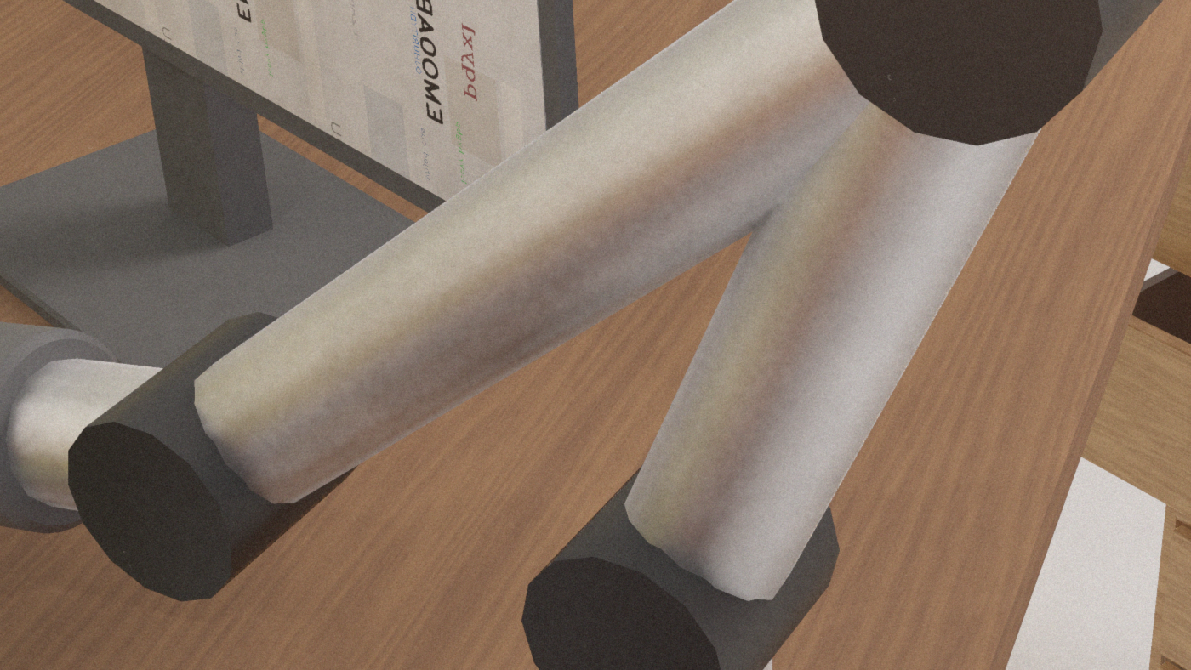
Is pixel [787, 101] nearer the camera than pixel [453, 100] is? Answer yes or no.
Yes
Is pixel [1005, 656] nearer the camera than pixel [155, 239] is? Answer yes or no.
Yes
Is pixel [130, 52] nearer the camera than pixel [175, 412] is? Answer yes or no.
No
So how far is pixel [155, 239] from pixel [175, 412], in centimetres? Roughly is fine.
43 cm
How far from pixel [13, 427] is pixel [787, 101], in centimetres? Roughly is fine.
32 cm
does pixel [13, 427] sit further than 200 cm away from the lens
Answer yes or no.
No
